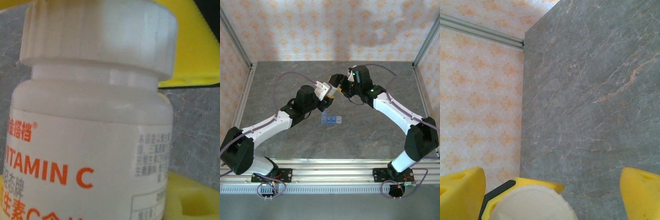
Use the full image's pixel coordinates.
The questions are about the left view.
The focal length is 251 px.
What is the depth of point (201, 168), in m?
0.29
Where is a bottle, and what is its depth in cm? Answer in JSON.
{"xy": [90, 158], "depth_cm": 5.4}
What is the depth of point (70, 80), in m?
0.06
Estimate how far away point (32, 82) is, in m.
0.06
